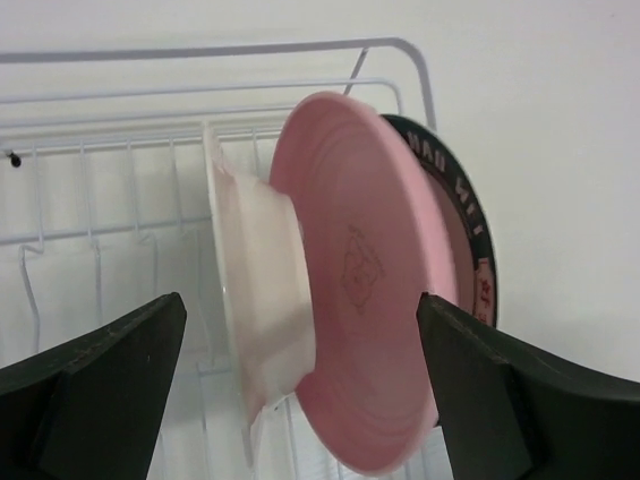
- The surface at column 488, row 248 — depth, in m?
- 0.190 metres
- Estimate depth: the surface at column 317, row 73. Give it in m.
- 0.362 metres
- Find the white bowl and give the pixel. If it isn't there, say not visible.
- column 249, row 282
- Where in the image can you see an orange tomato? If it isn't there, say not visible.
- not visible
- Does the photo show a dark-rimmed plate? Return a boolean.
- true
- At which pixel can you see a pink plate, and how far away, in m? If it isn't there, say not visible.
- column 366, row 282, 0.239 metres
